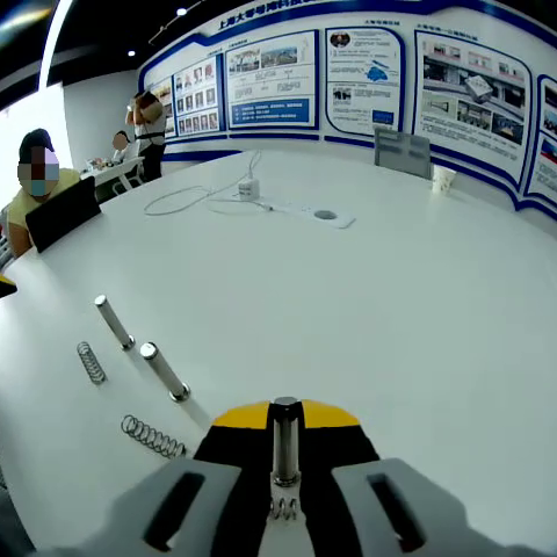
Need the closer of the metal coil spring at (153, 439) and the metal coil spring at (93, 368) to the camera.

metal coil spring at (153, 439)

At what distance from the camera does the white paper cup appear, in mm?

541

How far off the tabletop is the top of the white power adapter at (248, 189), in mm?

41

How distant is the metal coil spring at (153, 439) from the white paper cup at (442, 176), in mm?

794

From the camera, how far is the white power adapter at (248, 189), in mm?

443

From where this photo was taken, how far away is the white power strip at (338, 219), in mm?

392

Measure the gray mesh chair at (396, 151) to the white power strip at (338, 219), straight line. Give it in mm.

1459

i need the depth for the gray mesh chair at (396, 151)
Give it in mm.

1385

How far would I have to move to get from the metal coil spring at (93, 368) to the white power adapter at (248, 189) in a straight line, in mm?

399

